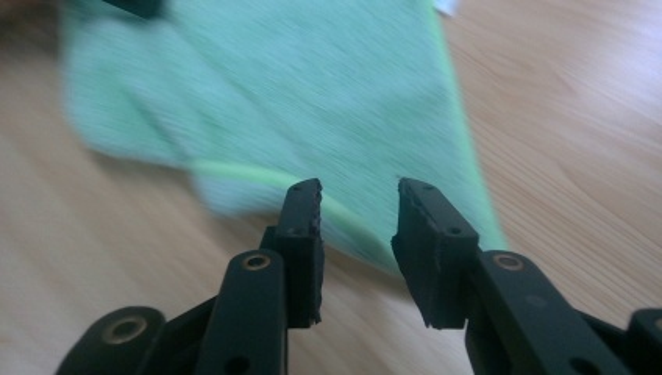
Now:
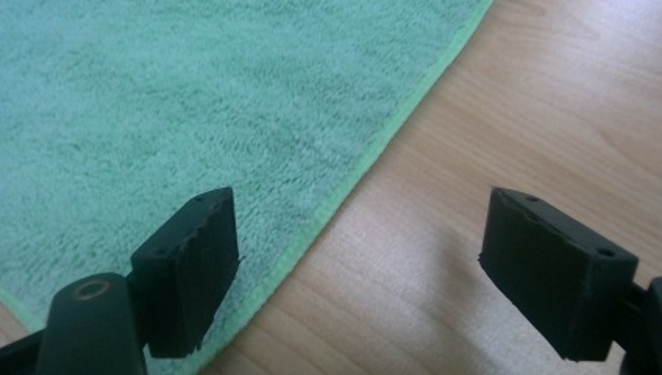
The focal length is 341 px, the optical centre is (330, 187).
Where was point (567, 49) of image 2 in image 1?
[546, 101]
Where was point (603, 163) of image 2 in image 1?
[558, 190]
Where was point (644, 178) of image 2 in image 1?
[586, 204]
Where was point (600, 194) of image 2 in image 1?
[551, 212]
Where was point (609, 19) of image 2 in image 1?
[583, 80]
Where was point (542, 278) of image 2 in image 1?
on the gripper
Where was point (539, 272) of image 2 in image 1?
on the gripper
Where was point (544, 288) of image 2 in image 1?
on the gripper
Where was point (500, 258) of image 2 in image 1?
on the gripper
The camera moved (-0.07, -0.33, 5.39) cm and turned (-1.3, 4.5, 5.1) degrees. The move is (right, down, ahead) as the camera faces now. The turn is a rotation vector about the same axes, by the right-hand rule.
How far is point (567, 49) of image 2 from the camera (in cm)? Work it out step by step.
Match in image 1: (546, 101)
Lens distortion: small
Corrected for the turn = (546, 101) rotated by (1.3, -4.5, -5.1) degrees = (503, 80)
Disparity in x = 503 − 567 = -64 px
Pixels from centre = 503 − 330 = 173 px
Depth = (focal length × move right − pixels from centre × move ahead) / disparity = (341 × (-0.07) − 173 × 5.39) / (-64) = (-23.87 − 932.47) / (-64) = -956.34 / (-64) = 14.9 cm
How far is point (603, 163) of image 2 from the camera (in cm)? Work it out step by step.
Match in image 1: (558, 190)
Lens distortion: small
Corrected for the turn = (558, 190) rotated by (1.3, -4.5, -5.1) degrees = (520, 164)
Disparity in x = 520 − 603 = -83 px
Pixels from centre = 520 − 330 = 190 px
Depth = (focal length × move right − pixels from centre × move ahead) / disparity = (341 × (-0.07) − 190 × 5.39) / (-83) = (-23.87 − 1024.1) / (-83) = -1047.97 / (-83) = 12.6 cm
